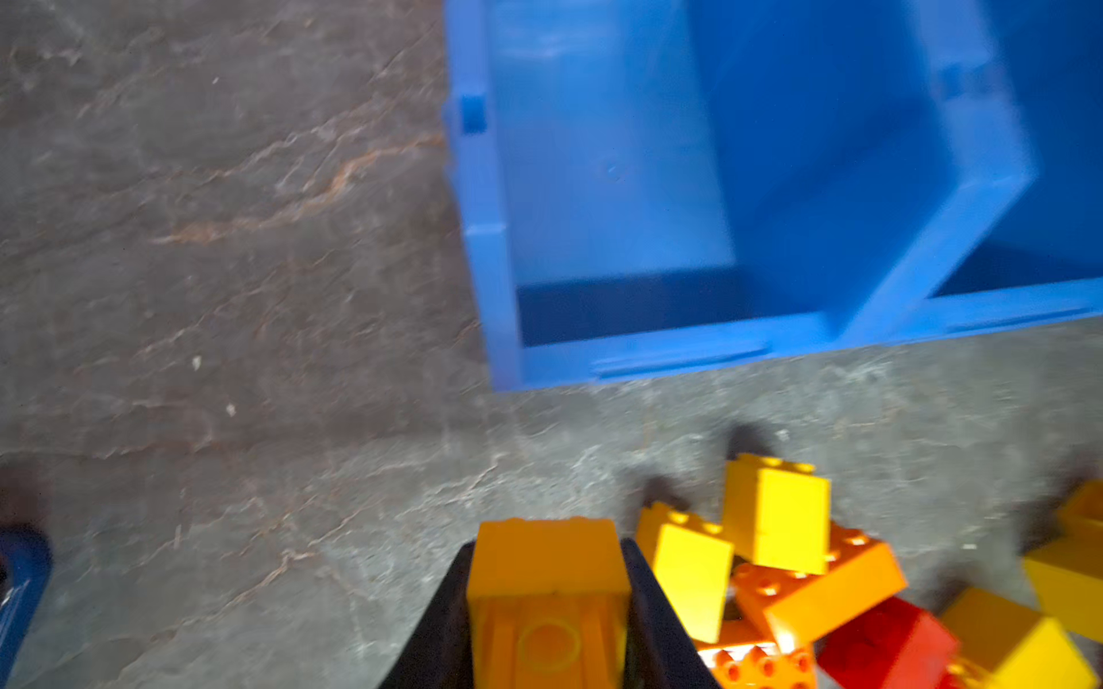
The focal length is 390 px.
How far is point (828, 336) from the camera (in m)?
0.163
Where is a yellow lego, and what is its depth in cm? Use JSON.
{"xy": [549, 589], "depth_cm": 7.4}
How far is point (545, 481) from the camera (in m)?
0.198
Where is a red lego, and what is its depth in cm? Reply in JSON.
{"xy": [890, 649], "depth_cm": 17.4}
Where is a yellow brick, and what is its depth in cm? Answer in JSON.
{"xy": [683, 546], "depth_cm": 17.1}
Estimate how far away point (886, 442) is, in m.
0.214
